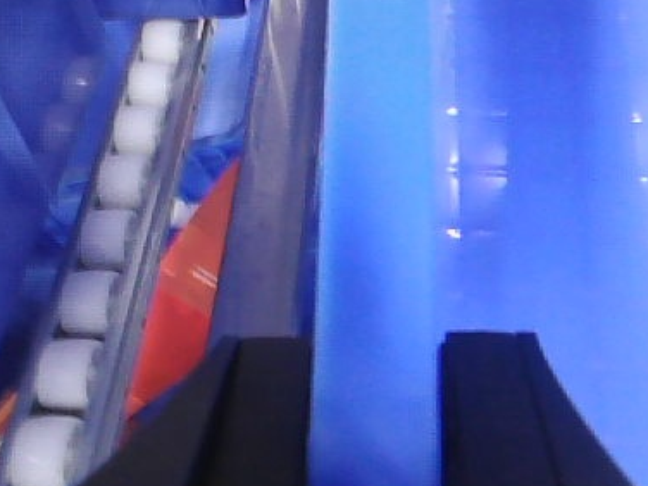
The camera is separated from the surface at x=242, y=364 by 106 millimeters.
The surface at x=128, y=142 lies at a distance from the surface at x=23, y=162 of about 93 millimeters.
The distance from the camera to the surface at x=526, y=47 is 310 millimeters.
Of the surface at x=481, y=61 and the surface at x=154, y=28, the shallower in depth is the surface at x=481, y=61.
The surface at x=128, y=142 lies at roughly 481 millimeters from the camera.
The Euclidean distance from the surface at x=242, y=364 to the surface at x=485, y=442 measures 32 millimeters.
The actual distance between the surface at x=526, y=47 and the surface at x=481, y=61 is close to 18 millimeters.
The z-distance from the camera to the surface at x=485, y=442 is 90 millimeters.
